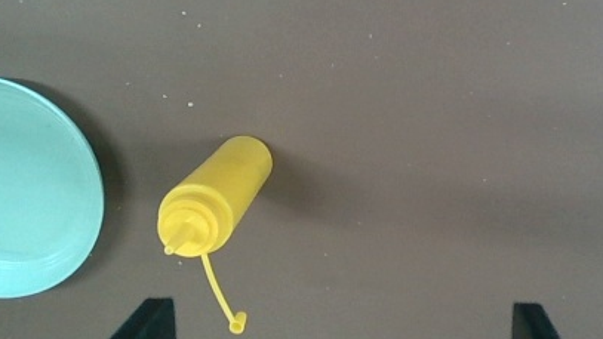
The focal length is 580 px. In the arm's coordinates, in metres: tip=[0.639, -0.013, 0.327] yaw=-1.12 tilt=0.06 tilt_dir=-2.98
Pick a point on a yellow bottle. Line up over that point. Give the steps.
Yellow bottle: at (214, 200)
Where the gripper would land: (377, 109)
Gap right in the picture ≈ -0.102 m
Gap up in the picture ≈ -0.033 m
Picture right, in the arm's axes = (cos(yaw), sin(yaw)) = (cos(-1.12), sin(-1.12)) = (0.436, -0.900)
Picture up, in the arm's axes = (-sin(yaw), cos(yaw)) = (0.900, 0.436)
Move = gap right × picture right + gap up × picture up = -0.102 × (0.436, -0.900) + (-0.033) × (0.900, 0.436) = (-0.074, 0.077) m
Target = tip + move = (0.639, -0.013) + (-0.074, 0.077) = (0.565, 0.064) m
Distance to move = √((-0.074)² + 0.077²) = 0.107 m
Lined up already (within 0.02 m)? 0.107 ≥ 0.02, so no
